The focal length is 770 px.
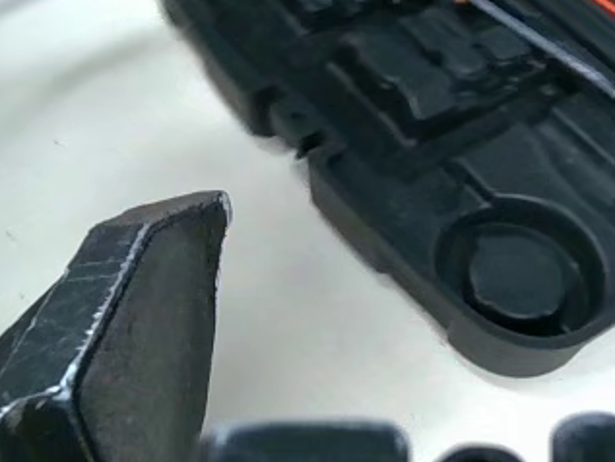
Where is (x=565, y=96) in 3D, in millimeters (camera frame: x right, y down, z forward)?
(102, -54, 290)

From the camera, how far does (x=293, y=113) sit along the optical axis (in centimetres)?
27.8

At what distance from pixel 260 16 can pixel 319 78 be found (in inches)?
1.71

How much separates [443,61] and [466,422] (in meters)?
0.143

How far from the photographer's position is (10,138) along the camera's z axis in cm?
28.9

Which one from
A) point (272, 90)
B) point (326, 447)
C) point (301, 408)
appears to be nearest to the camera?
point (326, 447)

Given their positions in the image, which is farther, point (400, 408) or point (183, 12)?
point (183, 12)

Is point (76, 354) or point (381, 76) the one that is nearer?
point (76, 354)

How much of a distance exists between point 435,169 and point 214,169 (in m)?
0.080

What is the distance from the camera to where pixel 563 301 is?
23.7 cm

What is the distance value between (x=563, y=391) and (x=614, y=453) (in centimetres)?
19.0

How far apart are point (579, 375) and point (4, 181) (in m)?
0.204

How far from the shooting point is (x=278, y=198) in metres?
0.275

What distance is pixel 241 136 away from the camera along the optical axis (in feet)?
0.958

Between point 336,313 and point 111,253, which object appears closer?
point 111,253

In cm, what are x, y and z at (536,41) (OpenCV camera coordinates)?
(9.4, -7.8, 30.3)

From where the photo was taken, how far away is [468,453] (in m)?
0.063

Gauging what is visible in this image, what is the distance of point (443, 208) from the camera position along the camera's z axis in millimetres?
256

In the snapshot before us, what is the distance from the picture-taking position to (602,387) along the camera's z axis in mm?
234

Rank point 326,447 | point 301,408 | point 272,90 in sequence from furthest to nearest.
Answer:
1. point 272,90
2. point 301,408
3. point 326,447

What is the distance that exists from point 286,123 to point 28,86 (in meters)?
0.104

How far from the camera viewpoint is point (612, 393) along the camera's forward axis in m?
0.232

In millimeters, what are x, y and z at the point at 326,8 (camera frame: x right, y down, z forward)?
(9, -93, 317)
